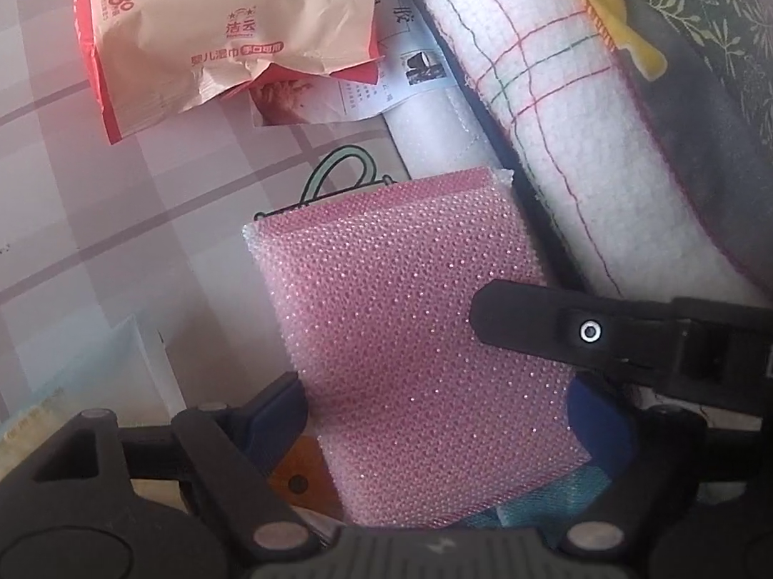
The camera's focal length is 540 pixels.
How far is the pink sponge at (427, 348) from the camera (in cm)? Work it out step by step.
True size ≈ 10.0 cm
Opposite edges: (372, 189), (483, 509)
Size in pixels = sqrt((483 - 372)^2 + (509 - 189)^2) = 339 px
Depth = focal length * true size / size in pixels = 540 * 10.0 / 339 = 15.9 cm
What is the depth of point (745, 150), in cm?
19.6
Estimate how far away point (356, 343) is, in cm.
14.4
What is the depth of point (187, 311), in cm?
17.4
